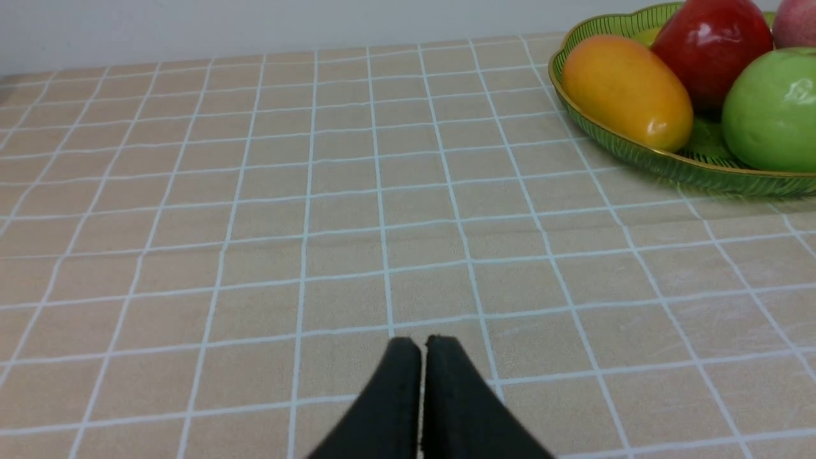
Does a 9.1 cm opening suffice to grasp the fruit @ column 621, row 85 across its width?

yes

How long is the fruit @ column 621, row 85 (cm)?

9.8 cm

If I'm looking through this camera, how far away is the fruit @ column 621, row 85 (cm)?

36.8 cm

